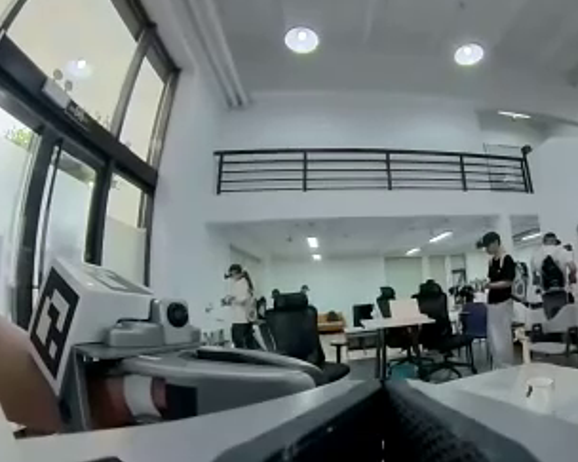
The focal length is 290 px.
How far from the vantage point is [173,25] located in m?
3.545

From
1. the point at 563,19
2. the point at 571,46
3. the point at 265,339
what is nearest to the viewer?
the point at 265,339

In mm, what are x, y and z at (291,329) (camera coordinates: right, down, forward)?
(-1, 886, 2558)

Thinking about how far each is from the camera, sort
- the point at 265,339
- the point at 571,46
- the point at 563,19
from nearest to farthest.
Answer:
the point at 265,339, the point at 563,19, the point at 571,46

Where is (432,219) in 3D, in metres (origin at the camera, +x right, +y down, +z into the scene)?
(2.529, -0.219, 4.665)

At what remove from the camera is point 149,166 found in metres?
3.858

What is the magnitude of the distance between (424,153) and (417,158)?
0.178 meters

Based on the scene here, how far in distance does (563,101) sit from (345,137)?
5.173m

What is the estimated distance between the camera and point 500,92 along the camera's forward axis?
177.16 inches

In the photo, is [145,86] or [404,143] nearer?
[145,86]

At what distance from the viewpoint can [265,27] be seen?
4759mm

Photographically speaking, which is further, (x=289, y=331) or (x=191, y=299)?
(x=191, y=299)

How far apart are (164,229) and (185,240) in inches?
18.50

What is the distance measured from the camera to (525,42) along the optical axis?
3.739 metres

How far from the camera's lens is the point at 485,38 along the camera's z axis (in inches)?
157.10

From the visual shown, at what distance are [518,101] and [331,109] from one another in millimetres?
3982

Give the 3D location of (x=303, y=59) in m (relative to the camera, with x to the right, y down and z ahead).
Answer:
(0.114, -3.364, 5.312)

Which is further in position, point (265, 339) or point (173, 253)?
point (173, 253)

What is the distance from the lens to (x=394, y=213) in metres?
4.560

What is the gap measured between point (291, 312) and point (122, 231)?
2.269 m

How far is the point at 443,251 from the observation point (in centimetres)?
596.9

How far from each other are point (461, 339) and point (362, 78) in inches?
193.69

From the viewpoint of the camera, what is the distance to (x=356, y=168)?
194.11 inches
